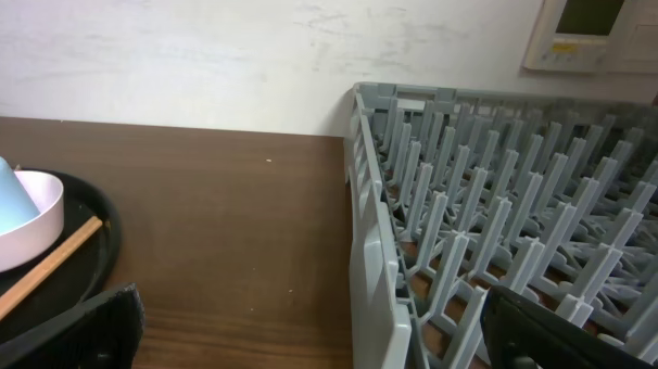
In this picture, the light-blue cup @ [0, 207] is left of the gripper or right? left
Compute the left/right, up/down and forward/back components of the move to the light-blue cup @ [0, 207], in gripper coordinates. Left by 26.8 cm / down by 8.3 cm / forward by 18.9 cm
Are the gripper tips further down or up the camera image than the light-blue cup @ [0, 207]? Down
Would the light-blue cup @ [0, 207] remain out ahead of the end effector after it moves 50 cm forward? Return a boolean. False
